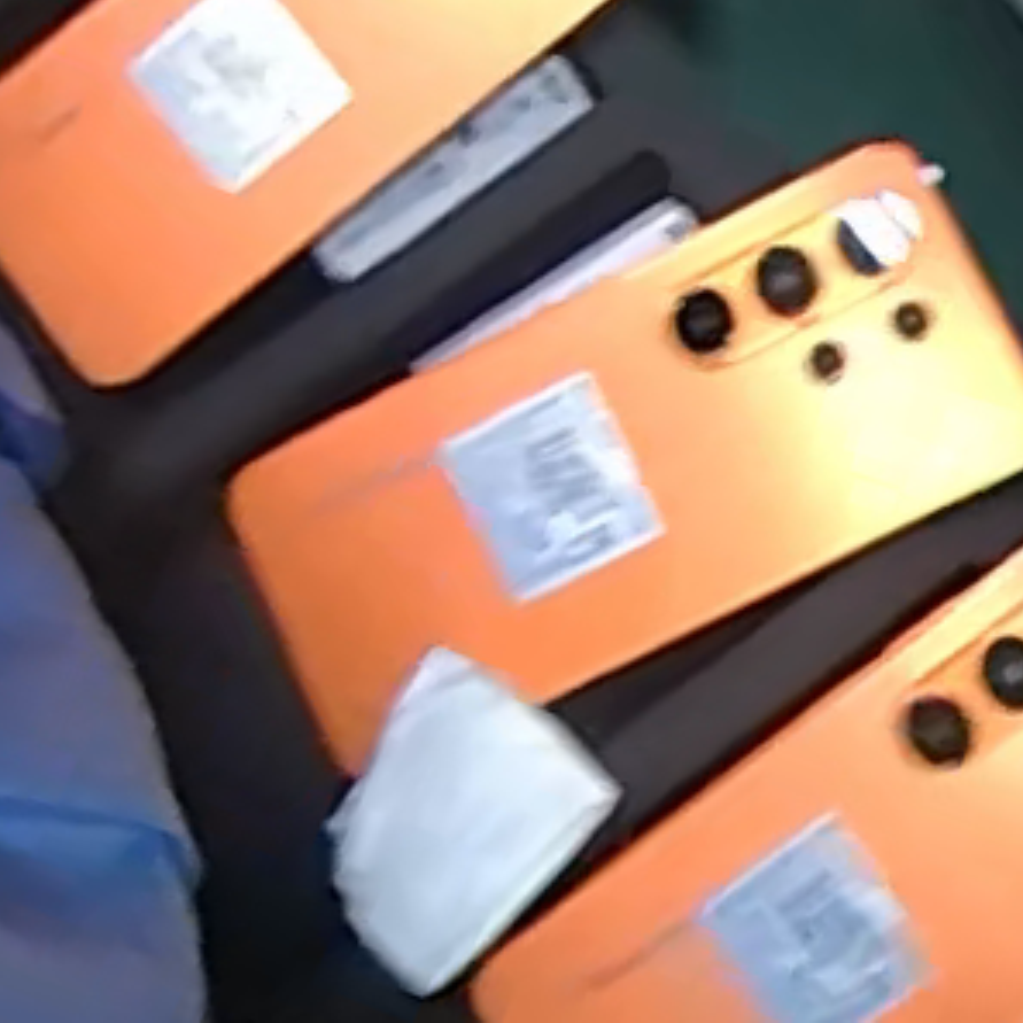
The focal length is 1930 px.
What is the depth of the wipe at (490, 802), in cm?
40.4
